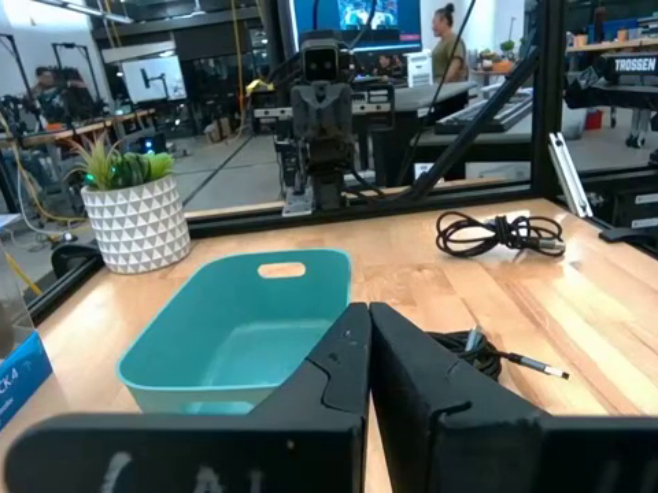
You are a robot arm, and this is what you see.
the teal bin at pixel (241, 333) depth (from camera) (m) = 0.45
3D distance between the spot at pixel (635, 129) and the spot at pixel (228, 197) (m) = 4.54
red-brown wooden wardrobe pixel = Not in this picture
